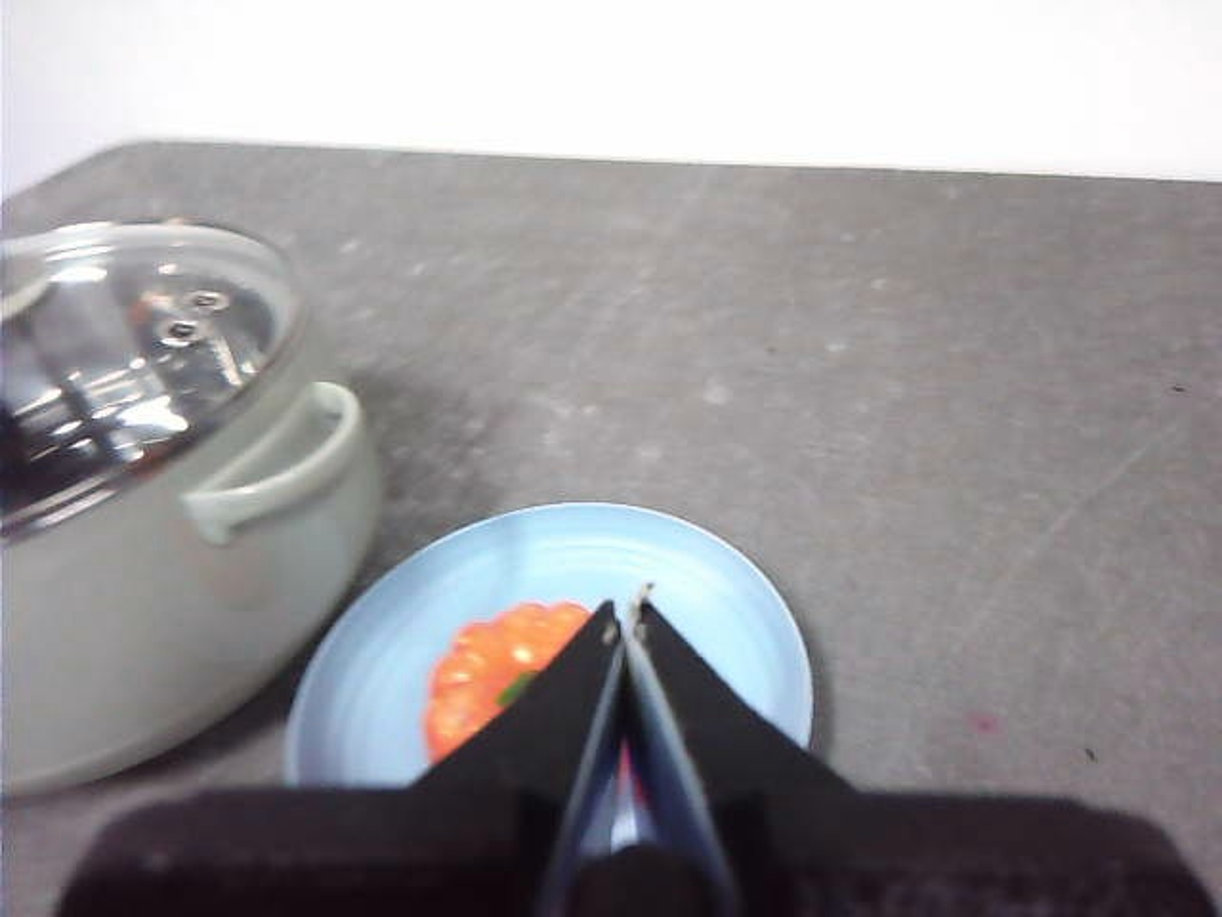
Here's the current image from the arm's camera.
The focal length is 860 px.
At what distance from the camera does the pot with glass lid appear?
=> Along the camera's viewing axis, the pot with glass lid is 0.291 m out.
